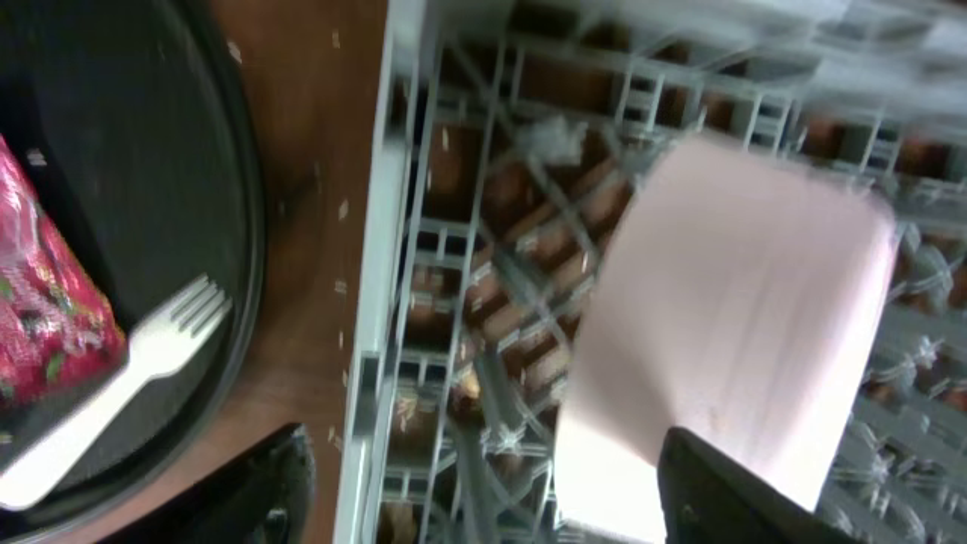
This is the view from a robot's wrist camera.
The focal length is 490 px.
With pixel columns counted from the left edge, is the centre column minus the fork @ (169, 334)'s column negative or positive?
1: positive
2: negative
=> 1
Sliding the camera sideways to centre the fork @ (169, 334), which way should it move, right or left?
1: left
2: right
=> 1
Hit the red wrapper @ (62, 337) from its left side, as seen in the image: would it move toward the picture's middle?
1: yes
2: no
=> 1
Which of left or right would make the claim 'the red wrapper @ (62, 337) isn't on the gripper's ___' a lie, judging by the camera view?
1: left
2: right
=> 1
